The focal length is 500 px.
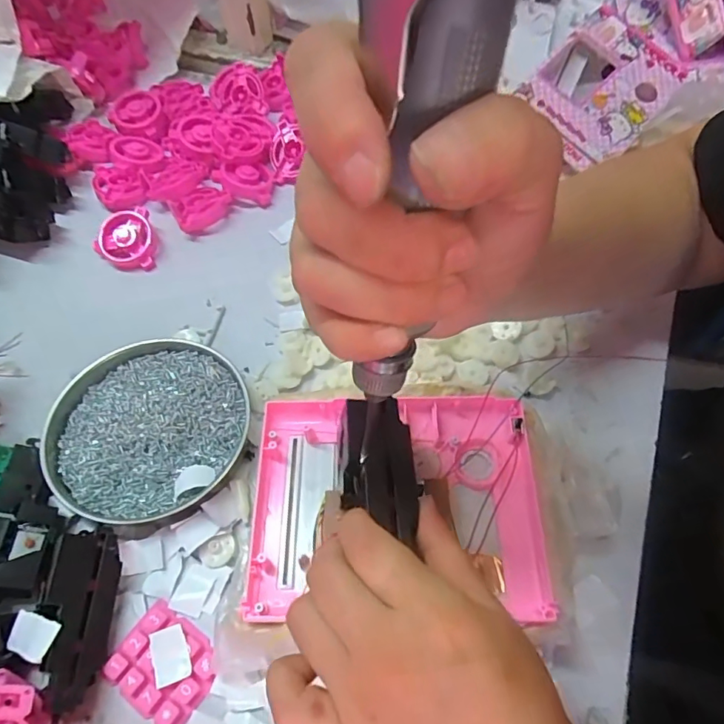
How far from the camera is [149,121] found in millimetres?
523

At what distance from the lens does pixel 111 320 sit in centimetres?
41.1

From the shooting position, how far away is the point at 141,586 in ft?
0.959

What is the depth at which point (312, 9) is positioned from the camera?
1.815 feet

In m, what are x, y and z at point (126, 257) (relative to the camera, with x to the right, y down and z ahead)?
(-0.205, -0.087, 0.446)

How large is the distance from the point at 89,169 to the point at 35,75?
8.8cm

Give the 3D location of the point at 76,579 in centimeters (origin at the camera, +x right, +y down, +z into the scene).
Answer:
(-16.7, 12.7, 27.6)

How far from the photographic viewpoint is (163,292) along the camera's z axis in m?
0.426

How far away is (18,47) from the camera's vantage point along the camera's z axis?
495mm

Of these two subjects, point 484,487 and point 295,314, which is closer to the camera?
point 484,487

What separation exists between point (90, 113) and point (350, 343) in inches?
21.72

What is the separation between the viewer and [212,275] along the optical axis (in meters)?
0.438

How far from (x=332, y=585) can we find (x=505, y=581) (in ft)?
0.392

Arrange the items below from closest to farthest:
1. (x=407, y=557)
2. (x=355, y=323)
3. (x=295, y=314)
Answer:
(x=355, y=323)
(x=407, y=557)
(x=295, y=314)

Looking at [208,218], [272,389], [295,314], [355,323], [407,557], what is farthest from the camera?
[208,218]

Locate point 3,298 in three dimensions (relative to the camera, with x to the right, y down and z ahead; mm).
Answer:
(-305, -51, 431)

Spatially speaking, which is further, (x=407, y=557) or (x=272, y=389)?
(x=272, y=389)

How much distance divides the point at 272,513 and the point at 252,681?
91 mm

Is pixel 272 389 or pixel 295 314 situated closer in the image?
pixel 272 389

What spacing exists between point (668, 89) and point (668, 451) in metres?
0.342

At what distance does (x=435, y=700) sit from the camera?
0.168 m

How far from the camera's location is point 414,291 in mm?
147

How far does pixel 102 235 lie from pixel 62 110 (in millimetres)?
189
